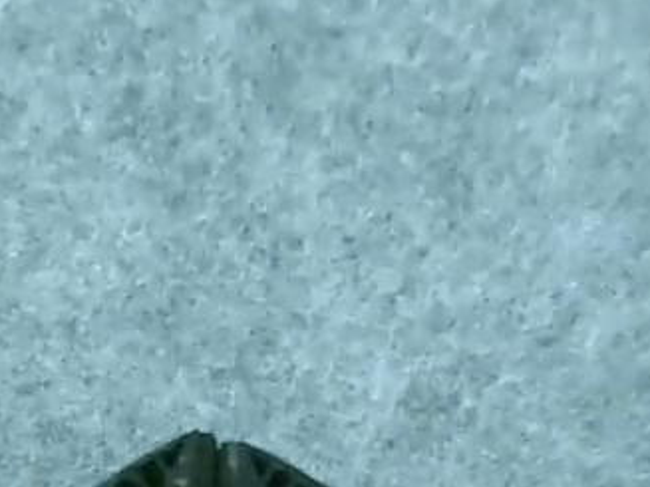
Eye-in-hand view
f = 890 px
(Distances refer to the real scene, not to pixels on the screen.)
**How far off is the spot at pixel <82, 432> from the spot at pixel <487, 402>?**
2.8 in.

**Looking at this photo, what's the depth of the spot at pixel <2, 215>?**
5.8 in.

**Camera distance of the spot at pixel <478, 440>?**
6.2 in.

